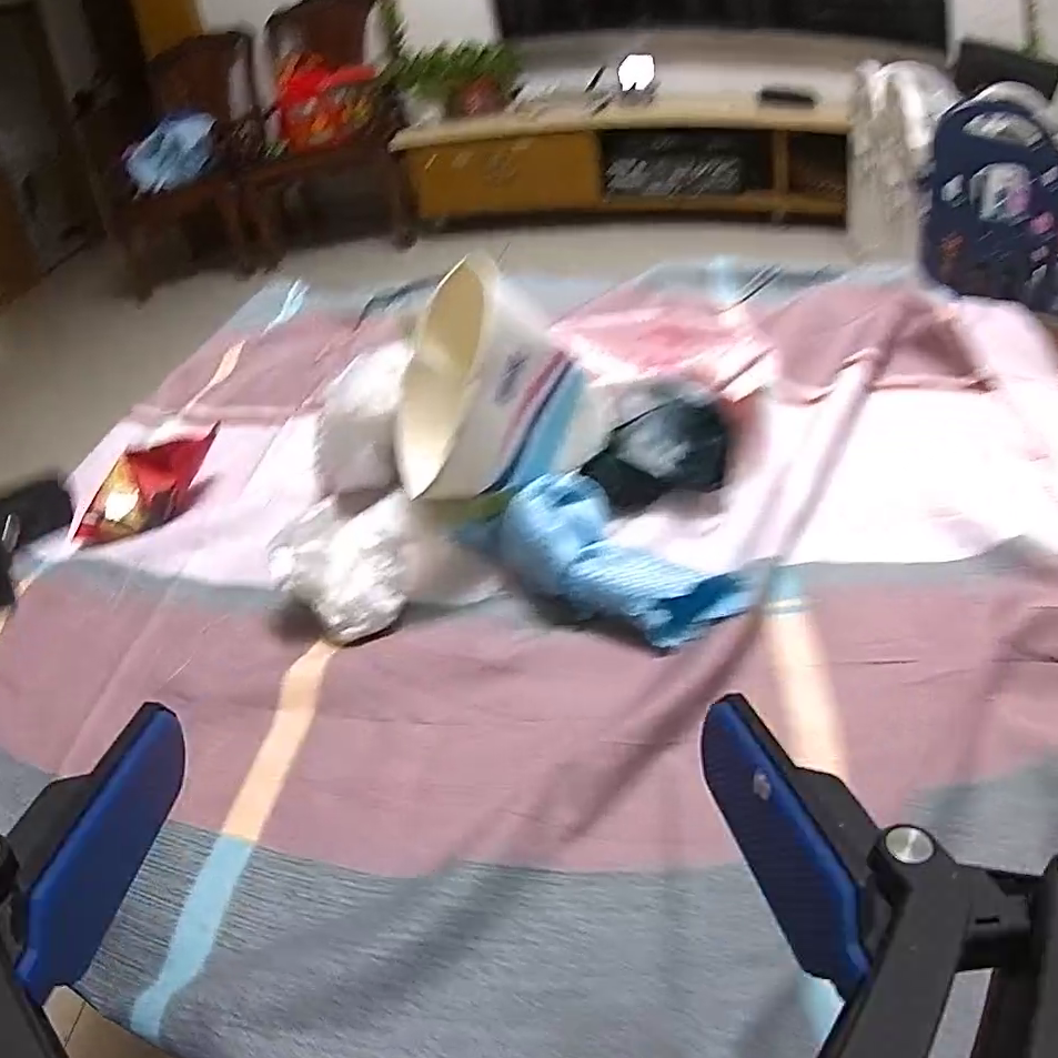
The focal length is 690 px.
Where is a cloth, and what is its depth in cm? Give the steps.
Pixel: (553, 542)
Opposite edges: (511, 502), (705, 629)
Size in the image = sqrt((705 - 511)^2 + (629 - 502)^2) = 232 px
Real size: about 9.1 cm
Depth = focal length * real size / size in the image = 690 * 9.1 / 232 = 27.1 cm
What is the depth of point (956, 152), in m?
0.899
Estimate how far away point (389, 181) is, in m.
2.105
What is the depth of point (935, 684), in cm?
20.0
